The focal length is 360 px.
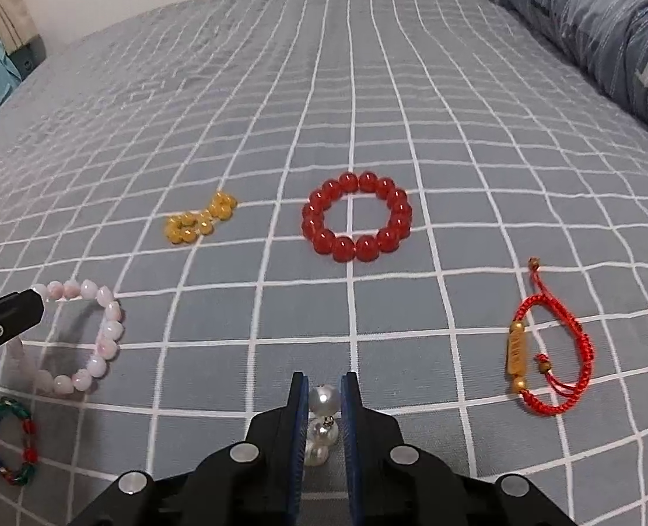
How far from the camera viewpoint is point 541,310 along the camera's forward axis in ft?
0.564

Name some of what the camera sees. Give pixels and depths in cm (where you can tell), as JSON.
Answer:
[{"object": "red bead bracelet", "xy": [357, 217]}, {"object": "gold tube", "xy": [517, 355], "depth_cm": 15.0}, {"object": "multicoloured bead bracelet", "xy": [11, 442]}, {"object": "white pearl strand", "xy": [323, 418]}, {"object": "yellow bead bracelet", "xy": [199, 220]}]

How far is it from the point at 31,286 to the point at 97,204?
97 mm

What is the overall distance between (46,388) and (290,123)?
0.302 metres

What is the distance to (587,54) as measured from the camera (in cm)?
40.8

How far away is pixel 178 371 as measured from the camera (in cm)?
16.7

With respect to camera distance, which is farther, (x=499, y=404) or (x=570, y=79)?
(x=570, y=79)

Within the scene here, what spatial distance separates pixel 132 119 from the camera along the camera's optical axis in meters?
0.410

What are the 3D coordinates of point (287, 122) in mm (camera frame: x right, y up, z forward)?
(-36, 140, 335)

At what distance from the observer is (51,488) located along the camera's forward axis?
0.407 feet

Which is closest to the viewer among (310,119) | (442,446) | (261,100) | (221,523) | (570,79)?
(221,523)

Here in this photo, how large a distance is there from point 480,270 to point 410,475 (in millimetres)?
154

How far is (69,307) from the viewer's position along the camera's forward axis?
202mm

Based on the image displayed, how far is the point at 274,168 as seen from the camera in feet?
0.907

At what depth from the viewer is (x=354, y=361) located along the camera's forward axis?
0.541 ft

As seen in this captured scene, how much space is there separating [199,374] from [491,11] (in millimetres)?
917

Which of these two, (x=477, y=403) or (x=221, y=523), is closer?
(x=221, y=523)

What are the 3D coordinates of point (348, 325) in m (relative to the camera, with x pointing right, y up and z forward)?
(0.012, -0.031, 0.178)
